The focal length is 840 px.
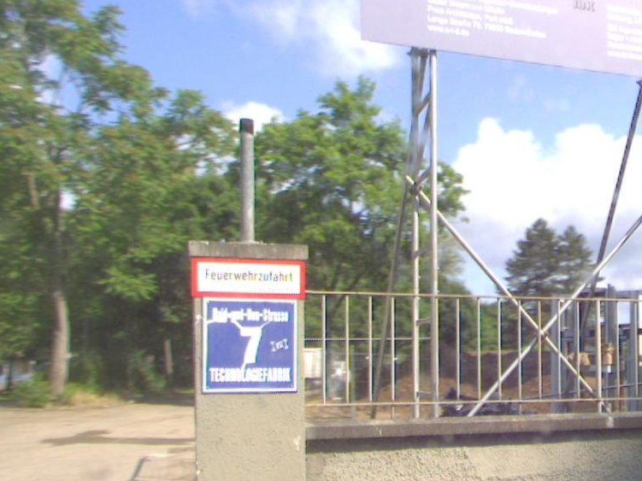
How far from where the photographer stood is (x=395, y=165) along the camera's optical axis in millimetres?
6561

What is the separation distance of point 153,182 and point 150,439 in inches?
526

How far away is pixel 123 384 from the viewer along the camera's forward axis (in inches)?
1541

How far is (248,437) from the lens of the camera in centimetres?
491

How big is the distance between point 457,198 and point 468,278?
83.4 feet

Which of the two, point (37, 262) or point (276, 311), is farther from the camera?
point (37, 262)

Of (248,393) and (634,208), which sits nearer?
(248,393)

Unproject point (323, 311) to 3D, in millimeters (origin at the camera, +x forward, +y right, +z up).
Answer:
(5302, 30, -419)

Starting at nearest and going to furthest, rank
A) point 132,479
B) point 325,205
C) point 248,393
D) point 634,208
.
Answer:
point 248,393, point 634,208, point 132,479, point 325,205

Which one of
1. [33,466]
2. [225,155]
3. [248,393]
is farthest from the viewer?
[33,466]

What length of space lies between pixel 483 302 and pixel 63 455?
11.4 meters

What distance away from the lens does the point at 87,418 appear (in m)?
26.6

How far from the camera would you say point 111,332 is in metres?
41.7

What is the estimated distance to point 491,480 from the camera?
16.8ft

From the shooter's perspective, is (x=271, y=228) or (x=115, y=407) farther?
(x=271, y=228)

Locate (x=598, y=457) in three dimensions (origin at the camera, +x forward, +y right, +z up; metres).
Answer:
(5.21, 1.81, -1.36)

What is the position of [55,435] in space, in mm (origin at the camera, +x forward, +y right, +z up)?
(20379, -5781, -4272)

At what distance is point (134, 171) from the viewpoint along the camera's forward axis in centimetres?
3041

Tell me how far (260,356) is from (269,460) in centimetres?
57

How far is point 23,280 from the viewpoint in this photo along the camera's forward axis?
32.3m

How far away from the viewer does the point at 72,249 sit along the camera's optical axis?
114 ft

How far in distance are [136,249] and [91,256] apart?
173cm

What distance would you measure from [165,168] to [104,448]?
596 inches
